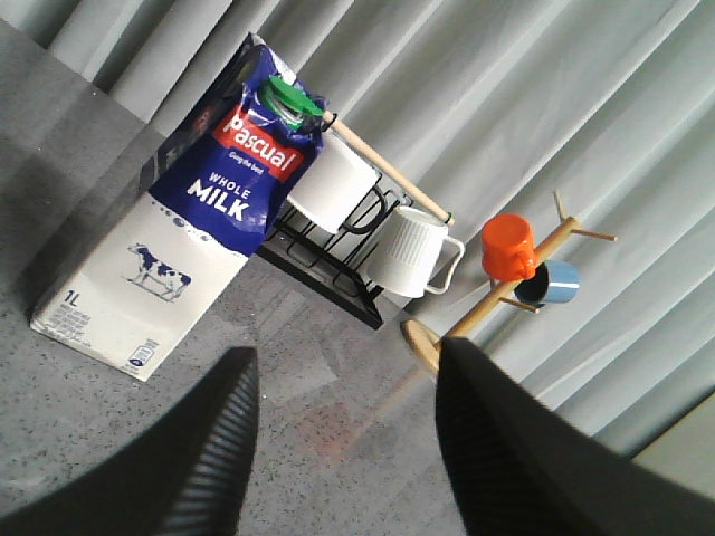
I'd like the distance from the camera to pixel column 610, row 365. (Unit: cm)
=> Maybe 101.1 centimetres.
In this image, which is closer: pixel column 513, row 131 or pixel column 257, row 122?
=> Pixel column 257, row 122 is in front.
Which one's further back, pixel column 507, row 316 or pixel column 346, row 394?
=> I think pixel column 507, row 316.
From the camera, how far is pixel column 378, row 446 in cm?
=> It's 48.5 centimetres away.
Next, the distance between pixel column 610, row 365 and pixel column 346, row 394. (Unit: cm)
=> Close to 68.6 centimetres.
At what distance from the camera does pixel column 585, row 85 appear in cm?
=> About 78.8 centimetres.
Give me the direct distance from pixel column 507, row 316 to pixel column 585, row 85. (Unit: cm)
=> Straight line: 39.1 centimetres.
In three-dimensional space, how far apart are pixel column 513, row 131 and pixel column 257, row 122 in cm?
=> approx 60.3 centimetres
